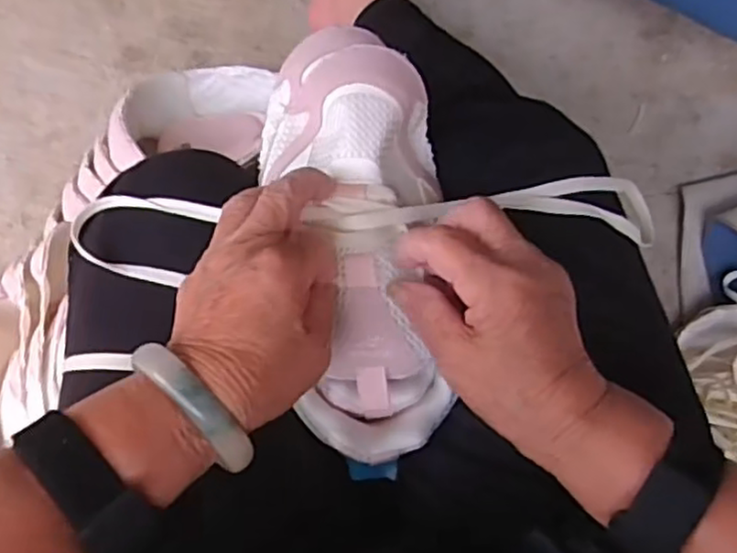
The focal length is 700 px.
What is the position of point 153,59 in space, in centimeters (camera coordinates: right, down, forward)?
(-23.7, -23.9, 76.9)

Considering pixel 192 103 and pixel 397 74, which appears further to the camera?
pixel 192 103

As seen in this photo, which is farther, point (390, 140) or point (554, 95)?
point (554, 95)

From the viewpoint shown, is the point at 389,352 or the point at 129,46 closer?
the point at 389,352

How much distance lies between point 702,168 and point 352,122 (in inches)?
21.18

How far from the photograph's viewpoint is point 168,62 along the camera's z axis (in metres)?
0.769

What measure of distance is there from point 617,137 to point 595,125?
1.17 inches

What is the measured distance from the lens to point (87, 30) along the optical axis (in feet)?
2.527

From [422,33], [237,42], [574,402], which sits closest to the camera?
[574,402]

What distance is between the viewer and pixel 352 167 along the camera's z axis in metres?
0.368

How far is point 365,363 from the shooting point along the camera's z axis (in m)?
0.356

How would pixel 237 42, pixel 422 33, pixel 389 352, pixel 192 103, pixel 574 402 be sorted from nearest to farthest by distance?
pixel 574 402 → pixel 389 352 → pixel 422 33 → pixel 192 103 → pixel 237 42

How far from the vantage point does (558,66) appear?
2.478ft

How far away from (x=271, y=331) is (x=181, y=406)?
46 mm

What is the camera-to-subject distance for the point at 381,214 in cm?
36.1

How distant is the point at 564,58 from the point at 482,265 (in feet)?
1.768

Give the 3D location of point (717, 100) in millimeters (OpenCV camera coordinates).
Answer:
(374, -189, 749)

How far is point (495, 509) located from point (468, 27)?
0.568 meters

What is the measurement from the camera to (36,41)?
776mm

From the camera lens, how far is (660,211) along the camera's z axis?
76.5 cm

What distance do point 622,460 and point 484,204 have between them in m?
0.124

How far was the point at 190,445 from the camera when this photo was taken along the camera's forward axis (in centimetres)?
26.9

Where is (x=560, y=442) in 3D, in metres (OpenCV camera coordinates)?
(0.080, 0.069, 0.290)
